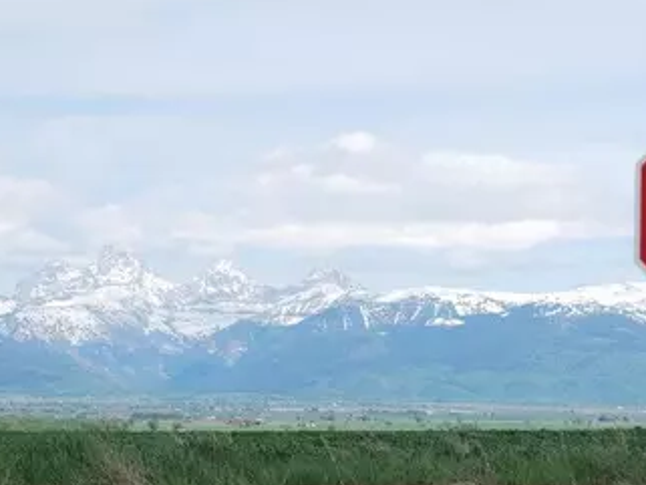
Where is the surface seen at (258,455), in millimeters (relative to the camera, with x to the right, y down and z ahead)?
(-1375, 4553, 36354)

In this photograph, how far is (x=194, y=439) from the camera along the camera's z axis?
4455 cm

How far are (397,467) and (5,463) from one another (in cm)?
728

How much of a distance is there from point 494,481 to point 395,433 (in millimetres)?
39003

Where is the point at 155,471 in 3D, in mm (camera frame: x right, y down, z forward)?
(-2701, 3709, 27550)

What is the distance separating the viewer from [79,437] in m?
31.9

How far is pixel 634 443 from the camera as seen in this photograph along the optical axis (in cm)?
4369

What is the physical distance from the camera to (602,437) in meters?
45.2

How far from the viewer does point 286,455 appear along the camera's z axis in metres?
37.4

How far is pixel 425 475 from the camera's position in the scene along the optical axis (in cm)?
3129

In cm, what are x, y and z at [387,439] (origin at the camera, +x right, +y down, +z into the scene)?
(222, 679, 5862)

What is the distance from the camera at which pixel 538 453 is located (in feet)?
120

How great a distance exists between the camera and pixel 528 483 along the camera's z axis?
29.5 meters

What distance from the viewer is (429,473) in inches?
1236
